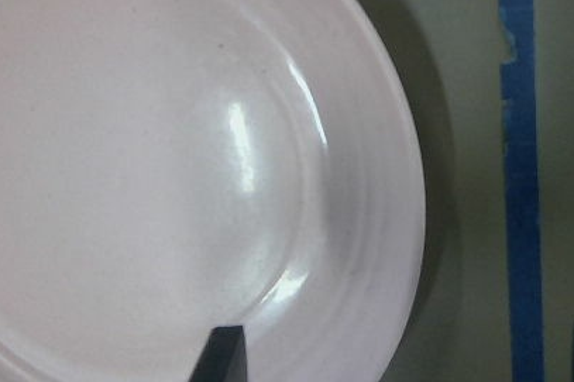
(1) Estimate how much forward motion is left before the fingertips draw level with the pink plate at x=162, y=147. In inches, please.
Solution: 2.1 in.
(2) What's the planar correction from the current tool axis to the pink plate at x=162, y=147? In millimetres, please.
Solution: Left 75 mm, then up 41 mm.
